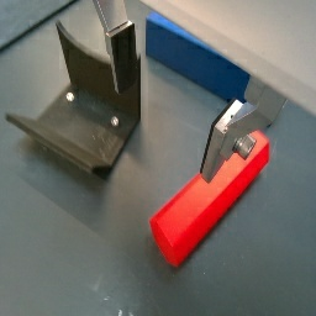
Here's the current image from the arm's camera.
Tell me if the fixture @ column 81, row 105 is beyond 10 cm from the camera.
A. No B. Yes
B
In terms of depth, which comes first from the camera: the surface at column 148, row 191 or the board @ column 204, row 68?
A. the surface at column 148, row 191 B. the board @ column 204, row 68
A
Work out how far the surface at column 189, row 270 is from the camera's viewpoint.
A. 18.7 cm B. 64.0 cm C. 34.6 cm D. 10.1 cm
A
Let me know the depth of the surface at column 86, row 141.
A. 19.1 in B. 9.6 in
B
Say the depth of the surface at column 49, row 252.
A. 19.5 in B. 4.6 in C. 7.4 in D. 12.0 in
C
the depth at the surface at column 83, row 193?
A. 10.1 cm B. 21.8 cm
B
